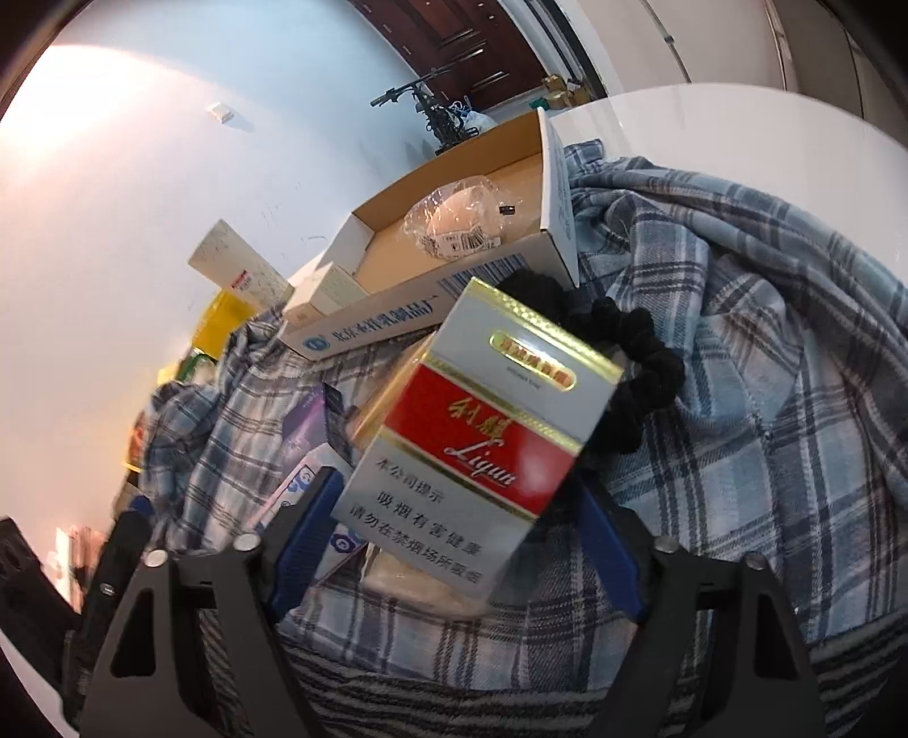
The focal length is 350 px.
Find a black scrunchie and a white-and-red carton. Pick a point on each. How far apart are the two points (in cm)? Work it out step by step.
Black scrunchie: pixel (657, 385), depth ≈ 9.5 cm
White-and-red carton: pixel (493, 419), depth ≈ 8.8 cm
Offset across the image ≈ 5.3 cm
Depth offset = 9.5 - 8.8 = 0.7 cm
Straight-line distance = sqrt(offset across the image^2 + depth offset^2) = sqrt(5.3^2 + 0.7^2) = 5.3 cm
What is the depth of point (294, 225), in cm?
109.2
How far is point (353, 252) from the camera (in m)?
0.35
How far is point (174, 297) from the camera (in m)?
0.68
